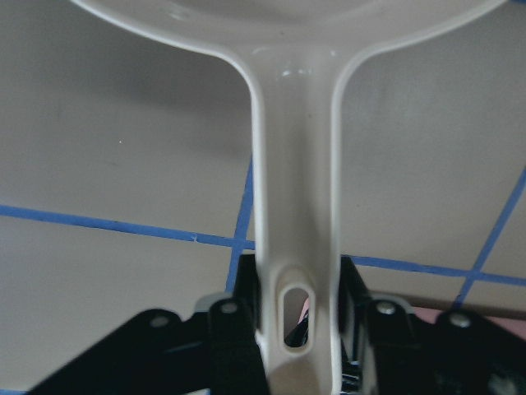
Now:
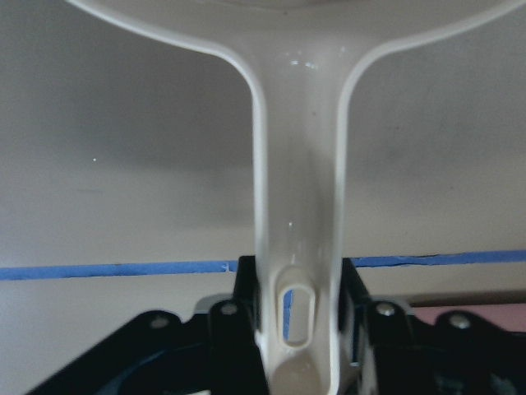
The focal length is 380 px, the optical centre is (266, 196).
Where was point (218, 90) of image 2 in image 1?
[220, 127]
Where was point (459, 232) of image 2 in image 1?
[366, 251]
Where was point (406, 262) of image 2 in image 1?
hidden
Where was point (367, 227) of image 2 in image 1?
hidden
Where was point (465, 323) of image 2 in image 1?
on the gripper
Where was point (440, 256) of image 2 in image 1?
hidden
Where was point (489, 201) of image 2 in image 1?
[387, 232]
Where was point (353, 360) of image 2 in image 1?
on the gripper
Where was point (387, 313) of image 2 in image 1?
on the gripper
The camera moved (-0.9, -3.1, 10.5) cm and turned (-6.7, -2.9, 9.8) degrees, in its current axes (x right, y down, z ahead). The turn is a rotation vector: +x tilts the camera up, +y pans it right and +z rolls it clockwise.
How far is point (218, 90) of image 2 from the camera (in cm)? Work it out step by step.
Match in image 1: (220, 127)
Lens distortion: small
Without the rotation = (220, 127) rotated by (6.7, 2.9, -9.8) degrees = (223, 88)
Shift in x = 223 - 218 = 5 px, too small to triangulate
Estimated depth ~ 18.9 cm
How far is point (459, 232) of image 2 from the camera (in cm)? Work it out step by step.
Match in image 1: (366, 251)
Lens distortion: small
Without the rotation = (366, 251) rotated by (6.7, 2.9, -9.8) degrees = (390, 187)
Shift in x = 390 - 459 = -69 px
Pixels from centre = 390 - 266 = 124 px
Depth = (focal length * move right - pixels from centre * move ahead) / shift = (380 * (-0.9) - 124 * 10.5) / (-69) = (-342 - 1302) / (-69) = -1644 / (-69) = 23.8 cm
